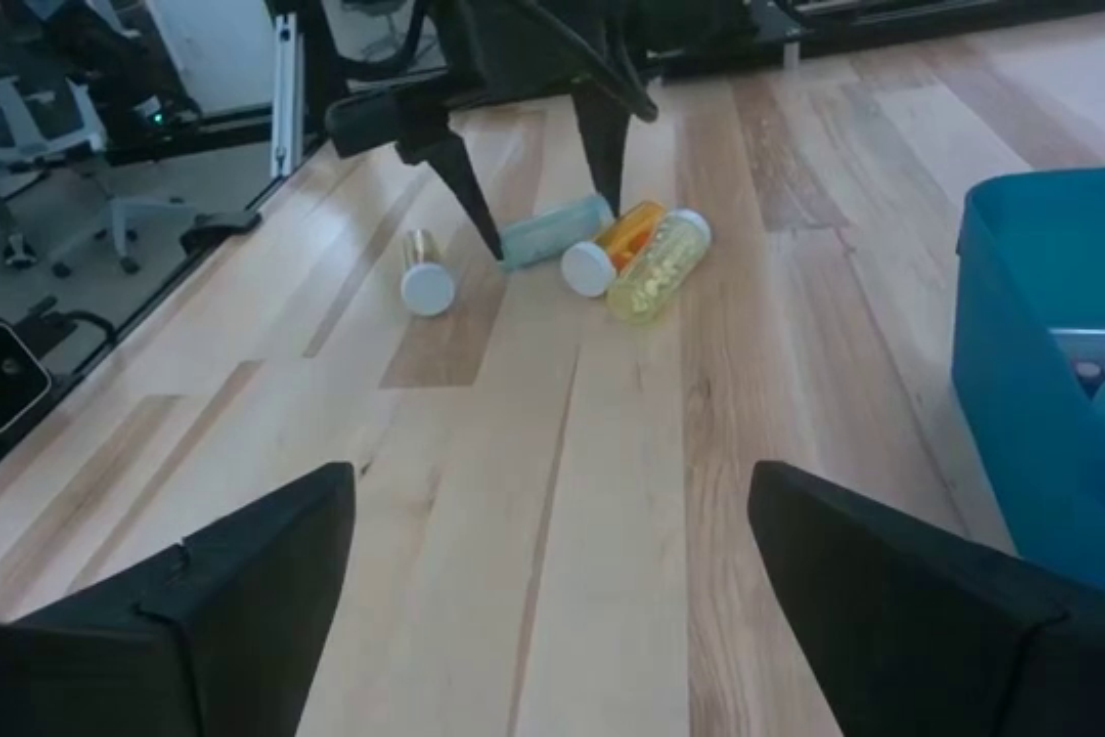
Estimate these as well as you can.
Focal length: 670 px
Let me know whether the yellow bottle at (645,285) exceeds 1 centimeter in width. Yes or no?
yes

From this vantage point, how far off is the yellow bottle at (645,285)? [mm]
around 307 millimeters

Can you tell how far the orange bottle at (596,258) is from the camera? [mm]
around 310 millimeters

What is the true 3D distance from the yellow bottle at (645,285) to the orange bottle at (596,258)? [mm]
around 26 millimeters

